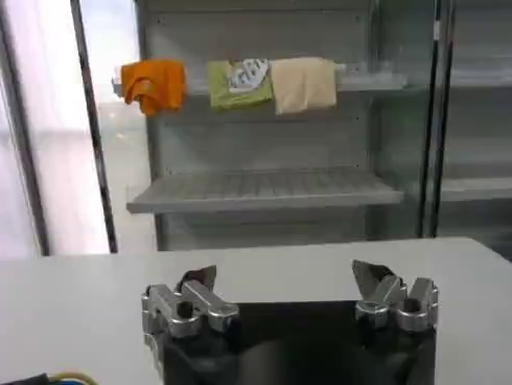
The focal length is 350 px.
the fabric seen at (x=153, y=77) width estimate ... 0.180 meters
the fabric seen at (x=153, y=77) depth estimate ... 1.004 meters
